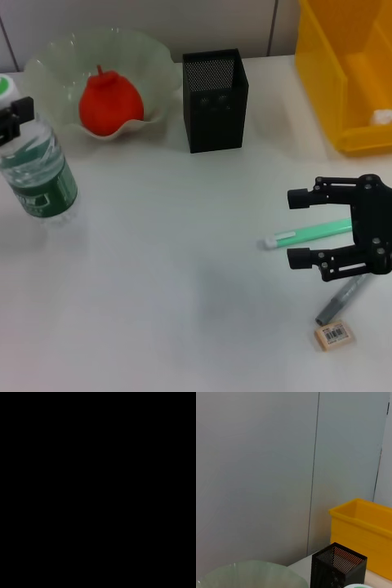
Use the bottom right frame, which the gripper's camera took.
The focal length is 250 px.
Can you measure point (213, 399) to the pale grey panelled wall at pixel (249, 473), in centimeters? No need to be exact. 15 cm
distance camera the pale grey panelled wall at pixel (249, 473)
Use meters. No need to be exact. 0.48 m
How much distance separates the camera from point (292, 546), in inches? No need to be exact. 25 in
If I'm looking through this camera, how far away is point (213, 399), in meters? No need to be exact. 0.39 m
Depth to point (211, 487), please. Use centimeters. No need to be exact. 43 cm
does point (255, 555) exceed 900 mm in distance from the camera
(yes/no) no
